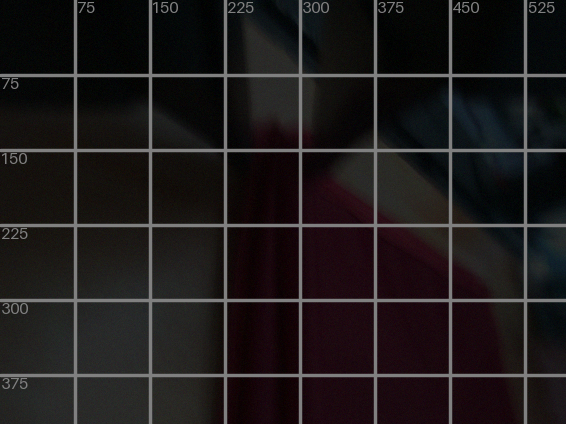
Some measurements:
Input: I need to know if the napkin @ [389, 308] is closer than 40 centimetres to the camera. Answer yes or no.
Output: Yes
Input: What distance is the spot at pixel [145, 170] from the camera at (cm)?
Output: 12.3 centimetres
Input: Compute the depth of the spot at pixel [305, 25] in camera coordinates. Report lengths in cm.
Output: 25.3 centimetres
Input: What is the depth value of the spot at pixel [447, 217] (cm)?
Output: 32.4 centimetres
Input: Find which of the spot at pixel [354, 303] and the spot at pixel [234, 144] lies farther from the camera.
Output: The spot at pixel [354, 303]
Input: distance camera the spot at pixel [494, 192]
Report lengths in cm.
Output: 44.1 centimetres
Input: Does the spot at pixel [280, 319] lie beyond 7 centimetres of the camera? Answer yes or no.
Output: Yes
